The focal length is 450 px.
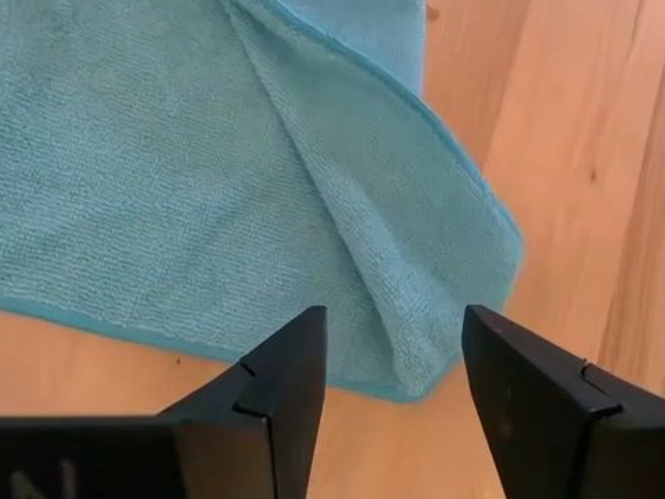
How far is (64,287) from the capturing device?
17.0 centimetres

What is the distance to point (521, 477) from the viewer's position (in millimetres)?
71

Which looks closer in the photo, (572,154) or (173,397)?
(173,397)

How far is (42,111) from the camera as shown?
0.570ft

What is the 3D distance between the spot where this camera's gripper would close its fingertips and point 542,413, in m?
0.047

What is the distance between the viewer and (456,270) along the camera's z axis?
202 millimetres

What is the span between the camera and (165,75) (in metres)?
0.186

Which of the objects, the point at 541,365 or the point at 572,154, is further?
the point at 572,154

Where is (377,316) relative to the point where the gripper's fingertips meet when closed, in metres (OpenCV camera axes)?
(0.005, 0.009, 0.087)

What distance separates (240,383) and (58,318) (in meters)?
0.133

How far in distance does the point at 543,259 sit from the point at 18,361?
228 mm

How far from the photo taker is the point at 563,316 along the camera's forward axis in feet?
0.716

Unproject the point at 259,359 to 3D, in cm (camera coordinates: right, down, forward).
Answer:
(-1.2, 1.9, 7.7)

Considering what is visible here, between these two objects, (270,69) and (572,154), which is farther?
(572,154)

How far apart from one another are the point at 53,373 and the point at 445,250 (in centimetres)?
16.3

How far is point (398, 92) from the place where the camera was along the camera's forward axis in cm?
19.7

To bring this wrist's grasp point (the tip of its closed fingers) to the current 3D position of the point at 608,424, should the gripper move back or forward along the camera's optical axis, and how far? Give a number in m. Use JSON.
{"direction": "back", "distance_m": 0.055}

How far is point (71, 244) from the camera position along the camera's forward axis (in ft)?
0.563

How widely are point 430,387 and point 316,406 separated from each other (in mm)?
118

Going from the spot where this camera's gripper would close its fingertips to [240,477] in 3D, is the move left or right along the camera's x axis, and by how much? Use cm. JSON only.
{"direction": "left", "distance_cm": 2.5}

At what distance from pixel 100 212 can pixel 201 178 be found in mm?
40

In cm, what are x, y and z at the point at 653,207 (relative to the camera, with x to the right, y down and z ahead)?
(17.7, -2.3, 23.9)

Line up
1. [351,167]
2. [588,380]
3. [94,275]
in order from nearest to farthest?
1. [588,380]
2. [94,275]
3. [351,167]

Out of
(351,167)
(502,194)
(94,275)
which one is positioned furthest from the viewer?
(502,194)

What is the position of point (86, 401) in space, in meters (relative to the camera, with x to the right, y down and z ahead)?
(-0.091, 0.056, 0.168)

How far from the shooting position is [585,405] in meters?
0.060
